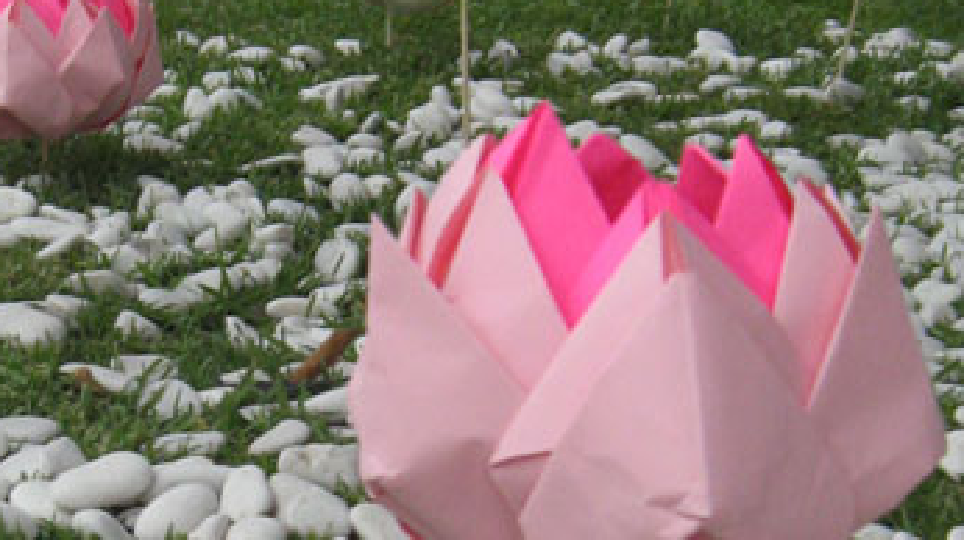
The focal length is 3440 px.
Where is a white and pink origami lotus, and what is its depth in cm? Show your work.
Location: (636, 379)
Opposite edges: (369, 335), (943, 430)
Apparent size = sqrt((943 - 369)^2 + (430 - 335)^2) = 582 px
Physical size: about 19.0 cm
Distance from the camera = focal length * physical size / apparent size = 3440 * 19.0 / 582 = 112.3 cm
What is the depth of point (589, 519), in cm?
111.7
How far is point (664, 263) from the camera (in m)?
1.109
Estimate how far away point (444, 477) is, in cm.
112.7
